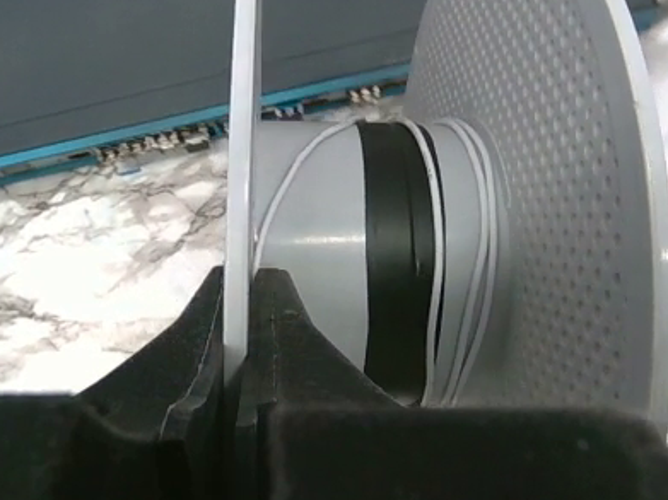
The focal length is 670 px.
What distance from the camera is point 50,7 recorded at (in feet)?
1.09

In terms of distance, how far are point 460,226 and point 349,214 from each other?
0.03 metres

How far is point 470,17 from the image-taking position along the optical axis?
0.584 ft

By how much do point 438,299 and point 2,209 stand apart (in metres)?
0.30

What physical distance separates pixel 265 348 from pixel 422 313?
72 mm

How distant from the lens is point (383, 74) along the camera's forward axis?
13.11 inches

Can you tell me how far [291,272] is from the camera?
15.7cm

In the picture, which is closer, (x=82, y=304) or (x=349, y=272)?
(x=349, y=272)

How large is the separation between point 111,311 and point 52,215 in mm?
65

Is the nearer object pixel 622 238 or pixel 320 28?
pixel 622 238

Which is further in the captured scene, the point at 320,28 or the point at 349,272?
the point at 320,28

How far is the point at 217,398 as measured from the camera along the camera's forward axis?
3.33 inches

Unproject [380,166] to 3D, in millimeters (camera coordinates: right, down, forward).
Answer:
(11, -21, 166)

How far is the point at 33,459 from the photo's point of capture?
0.03 meters

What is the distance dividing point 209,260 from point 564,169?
10.11 inches

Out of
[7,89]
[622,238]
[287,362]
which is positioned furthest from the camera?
[7,89]

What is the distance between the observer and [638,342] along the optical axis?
0.11 meters

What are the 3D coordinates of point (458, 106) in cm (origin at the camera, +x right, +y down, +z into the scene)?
(3.5, -4.0, 18.7)

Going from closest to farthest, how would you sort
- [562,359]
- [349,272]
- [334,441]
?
[334,441] → [562,359] → [349,272]

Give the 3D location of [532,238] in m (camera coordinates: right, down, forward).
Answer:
(0.043, -0.003, 0.149)

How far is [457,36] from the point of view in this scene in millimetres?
187

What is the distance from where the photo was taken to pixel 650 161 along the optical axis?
0.11 meters

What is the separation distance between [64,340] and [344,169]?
256mm
